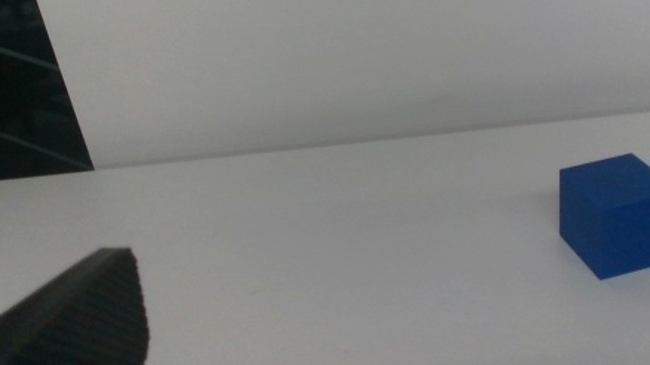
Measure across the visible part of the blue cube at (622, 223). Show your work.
True span ≈ 7.0 cm
Edge pixels: (608, 160), (634, 271)
Span in pixels = √((634 − 608)² + (271 − 160)²) = 114 px
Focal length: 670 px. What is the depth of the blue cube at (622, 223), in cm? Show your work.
Distance from the camera = focal length × true span ÷ span in pixels = 670 × 7.0 ÷ 114 = 41.1 cm
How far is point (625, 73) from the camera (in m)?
0.637
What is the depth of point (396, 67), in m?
0.622
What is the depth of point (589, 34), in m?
0.619
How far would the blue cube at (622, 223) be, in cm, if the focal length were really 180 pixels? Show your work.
Distance from the camera = focal length × true span ÷ span in pixels = 180 × 7.0 ÷ 114 = 11.1 cm
